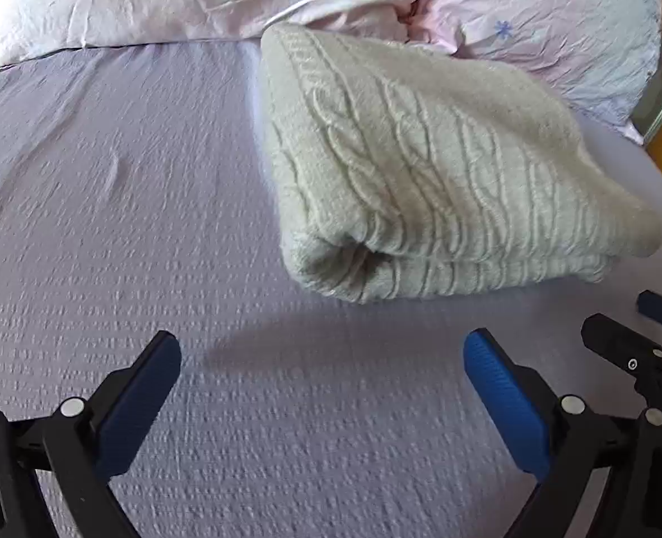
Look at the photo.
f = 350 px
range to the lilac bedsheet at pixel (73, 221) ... 13.7 centimetres.
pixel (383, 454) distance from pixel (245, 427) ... 5.1 centimetres.
